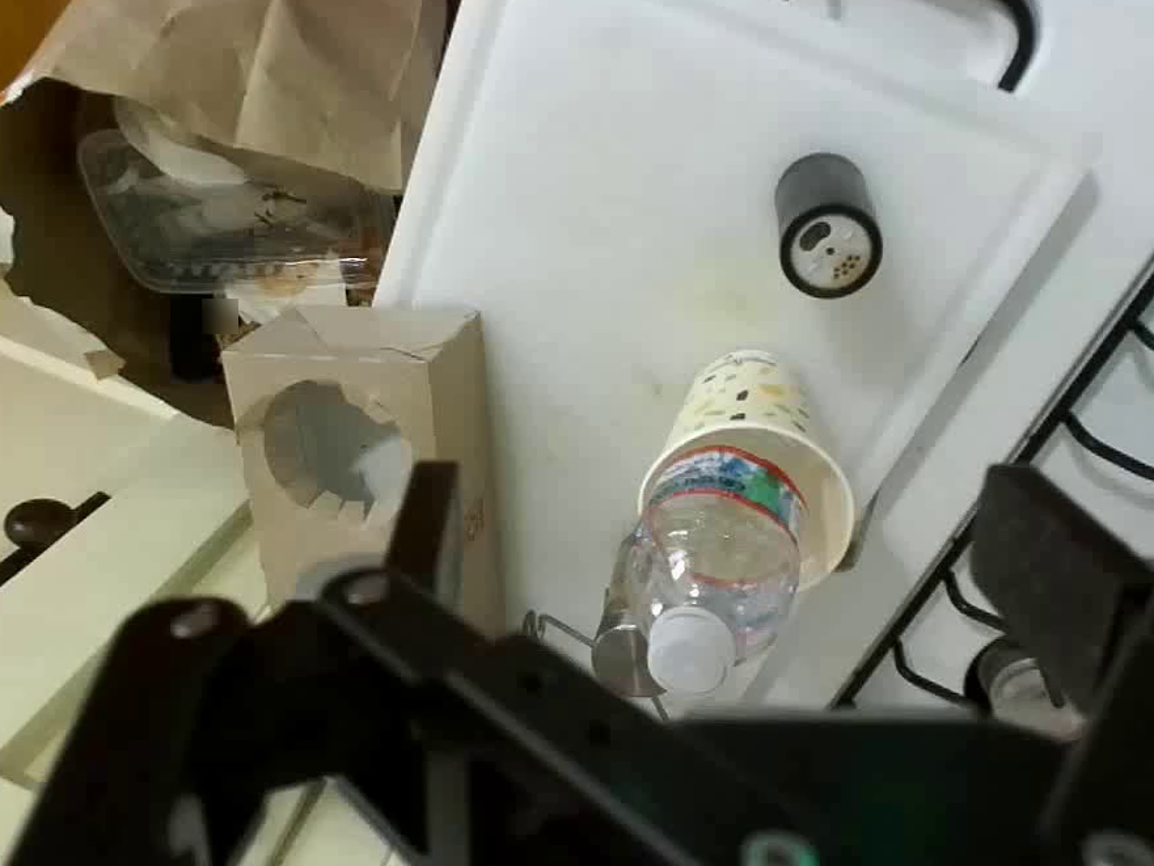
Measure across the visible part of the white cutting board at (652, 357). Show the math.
Actual size ≈ 35.5 cm
Edge pixels: (544, 609), (801, 12)
Size in the image = √((801 − 544)² + (609 − 12)²) = 650 px
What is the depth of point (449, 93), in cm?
46.6
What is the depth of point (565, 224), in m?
0.479
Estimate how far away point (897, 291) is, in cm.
45.8
